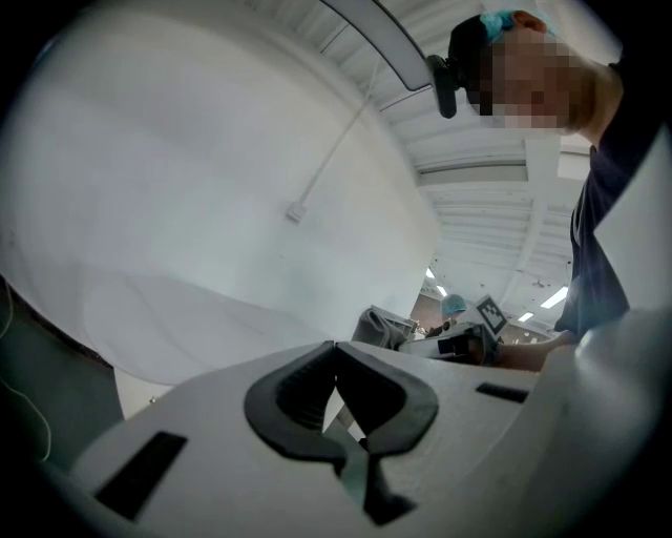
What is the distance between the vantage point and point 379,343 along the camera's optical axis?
0.677 ft

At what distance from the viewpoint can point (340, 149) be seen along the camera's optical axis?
920mm

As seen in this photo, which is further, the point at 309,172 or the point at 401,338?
the point at 309,172

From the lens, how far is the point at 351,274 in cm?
119.2

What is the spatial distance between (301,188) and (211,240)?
0.544m

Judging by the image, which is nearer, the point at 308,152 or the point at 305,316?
the point at 308,152

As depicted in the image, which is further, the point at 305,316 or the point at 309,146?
the point at 305,316

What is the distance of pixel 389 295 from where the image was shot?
1574mm

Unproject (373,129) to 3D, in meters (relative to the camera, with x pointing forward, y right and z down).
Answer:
(1.044, 0.298, -1.131)

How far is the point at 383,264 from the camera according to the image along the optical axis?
141.8 centimetres

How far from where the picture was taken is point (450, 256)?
2.948m

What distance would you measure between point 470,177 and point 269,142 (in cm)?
164.8

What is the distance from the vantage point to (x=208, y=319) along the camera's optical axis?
0.451 m

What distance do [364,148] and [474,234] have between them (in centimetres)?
215.7

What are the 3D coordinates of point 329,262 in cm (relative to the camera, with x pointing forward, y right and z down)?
(104.8, -5.1, -3.5)

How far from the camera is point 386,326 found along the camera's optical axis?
0.209 m

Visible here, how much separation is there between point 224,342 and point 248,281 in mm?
409

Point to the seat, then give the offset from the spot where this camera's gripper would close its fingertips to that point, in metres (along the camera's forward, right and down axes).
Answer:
(210, 209), offset (0.480, -0.586, -0.318)
